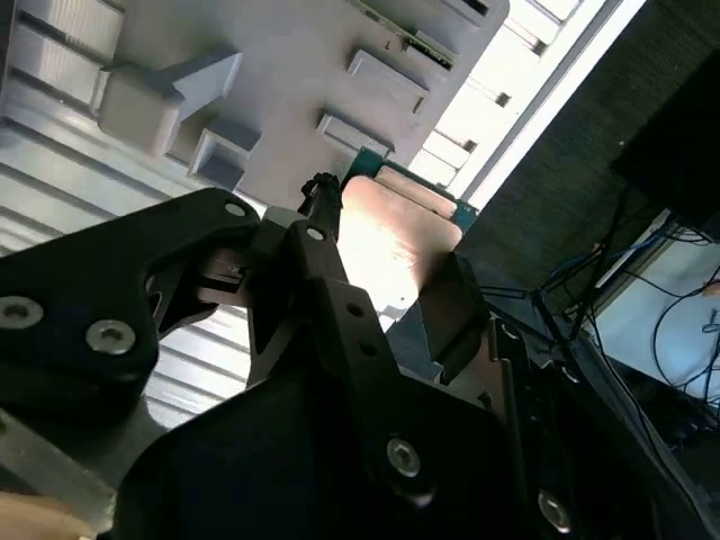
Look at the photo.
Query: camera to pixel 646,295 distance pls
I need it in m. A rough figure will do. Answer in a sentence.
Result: Seen from the camera, pixel 646,295 lies at a depth of 1.26 metres.
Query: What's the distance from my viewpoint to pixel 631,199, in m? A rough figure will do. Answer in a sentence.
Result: In this image, the depth of pixel 631,199 is roughly 1.24 metres.
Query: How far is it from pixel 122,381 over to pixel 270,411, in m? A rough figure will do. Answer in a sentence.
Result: The real-world distance between pixel 122,381 and pixel 270,411 is approximately 0.02 metres.
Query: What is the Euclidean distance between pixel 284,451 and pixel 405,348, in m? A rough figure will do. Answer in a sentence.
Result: The segment joining pixel 284,451 and pixel 405,348 has a length of 1.52 metres.
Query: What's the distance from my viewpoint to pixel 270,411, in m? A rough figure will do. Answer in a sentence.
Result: Pixel 270,411 sits 0.07 metres from the camera.
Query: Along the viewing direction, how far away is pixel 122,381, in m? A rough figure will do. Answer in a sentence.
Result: The distance from the camera to pixel 122,381 comes out to 0.06 metres.
